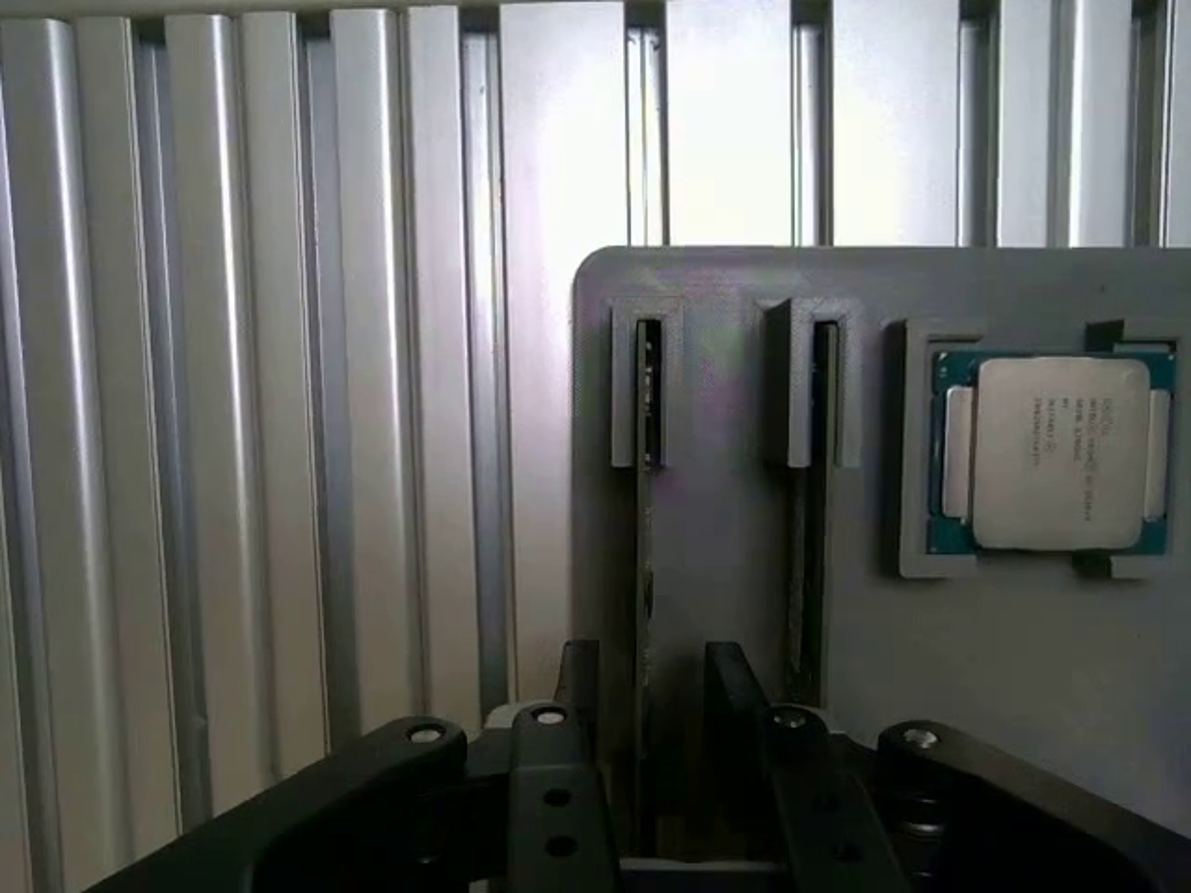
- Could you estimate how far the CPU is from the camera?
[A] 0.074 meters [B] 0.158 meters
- B
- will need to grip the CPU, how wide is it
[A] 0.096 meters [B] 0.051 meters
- B
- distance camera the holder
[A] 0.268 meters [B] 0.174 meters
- B
